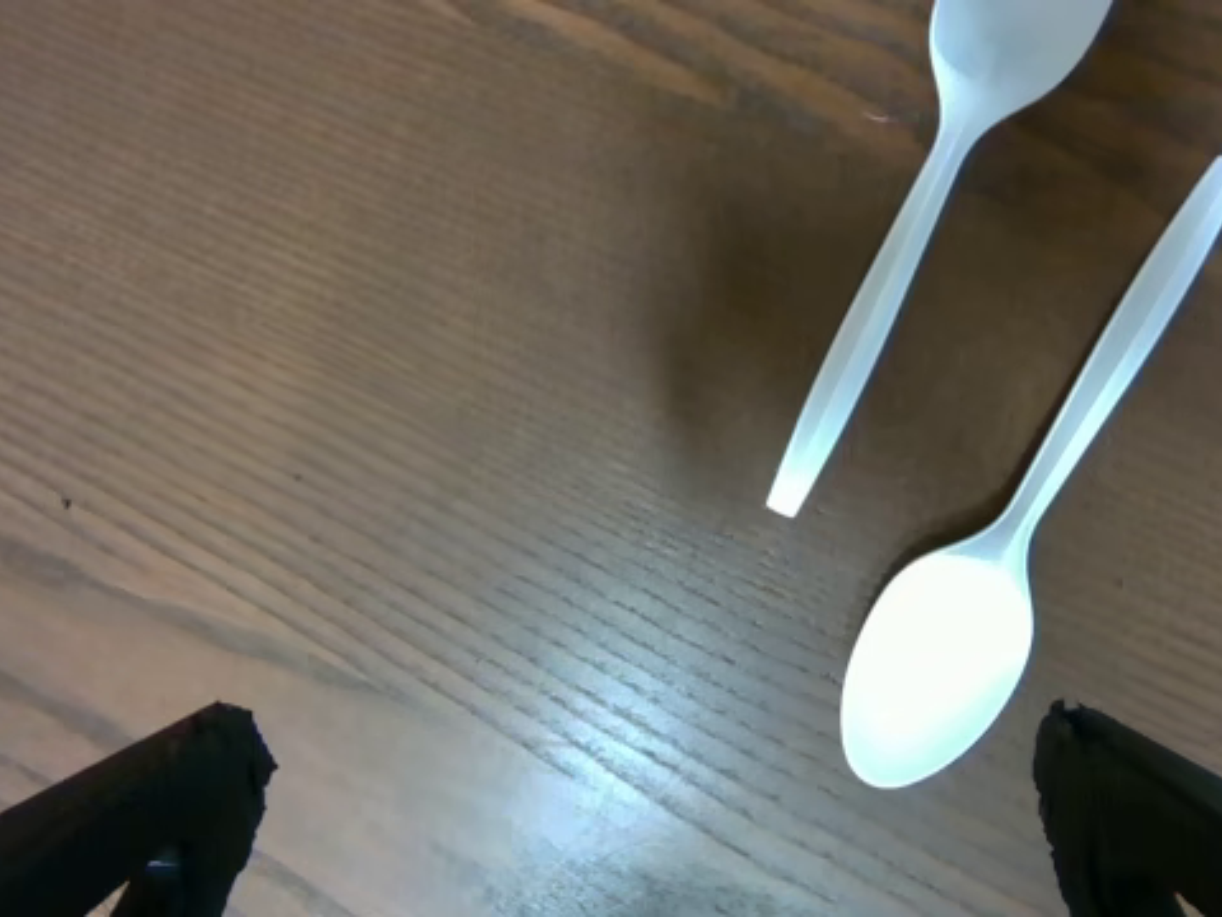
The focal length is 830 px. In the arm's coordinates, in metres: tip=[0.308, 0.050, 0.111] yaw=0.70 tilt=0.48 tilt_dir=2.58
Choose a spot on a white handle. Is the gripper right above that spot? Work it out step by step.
White handle: at (874, 309)
Where the gripper would land: (710, 590)
Gap right in the image ≈ 0.041 m
Gap up in the image ≈ 0.072 m
Image right, in the arm's axes = (cos(yaw), sin(yaw)) = (cos(0.70), sin(0.70)) = (0.765, 0.644)
Image up, in the arm's axes = (-sin(yaw), cos(yaw)) = (-0.644, 0.765)
Move = gap right × image right + gap up × image up = 0.041 × (0.765, 0.644) + 0.072 × (-0.644, 0.765) = (-0.015, 0.081) m
Target = tip + move = (0.308, 0.050) + (-0.015, 0.081) = (0.293, 0.131) m
Length of the move = √((-0.015)² + 0.081²) = 0.082 m
Lined up (within 0.02 m)? 0.082 ≥ 0.02, so no
